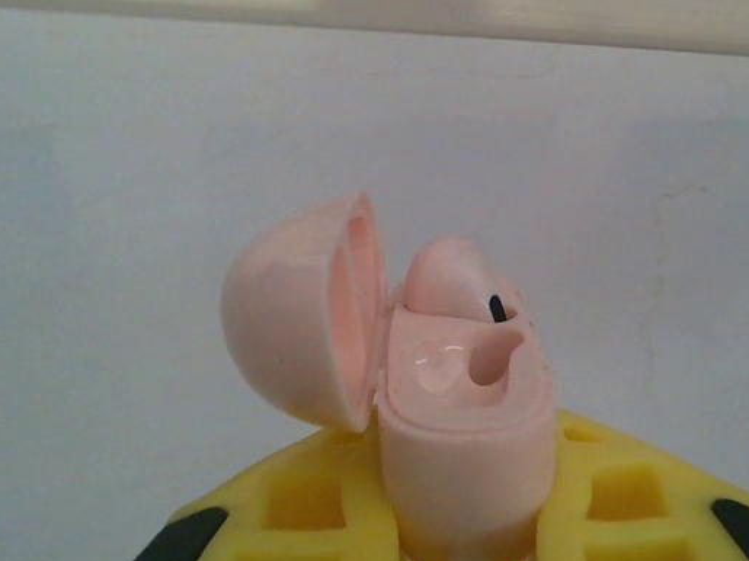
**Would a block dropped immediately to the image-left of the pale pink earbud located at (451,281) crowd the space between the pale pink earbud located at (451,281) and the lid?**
yes

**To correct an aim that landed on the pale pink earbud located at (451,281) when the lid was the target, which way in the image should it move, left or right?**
left

